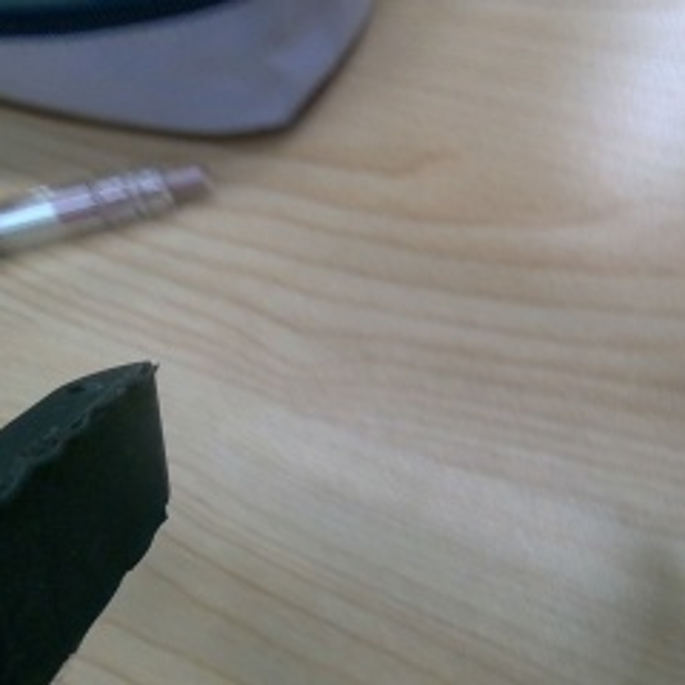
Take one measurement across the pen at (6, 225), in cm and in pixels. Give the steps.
Actual size ≈ 1.2 cm
Endpoints: (1, 205), (13, 252)
Size in the image = √((13 − 1)² + (252 − 205)²) = 49 px
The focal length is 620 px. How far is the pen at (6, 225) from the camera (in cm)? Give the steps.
Depth = focal length × actual size / size in the image = 620 × 1.2 / 49 = 15.2 cm
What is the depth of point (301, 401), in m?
0.133
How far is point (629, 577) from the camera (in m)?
0.113
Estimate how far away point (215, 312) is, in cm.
14.6
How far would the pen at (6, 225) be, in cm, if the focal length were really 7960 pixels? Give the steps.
Depth = focal length × actual size / size in the image = 7960 × 1.2 / 49 = 194.9 cm
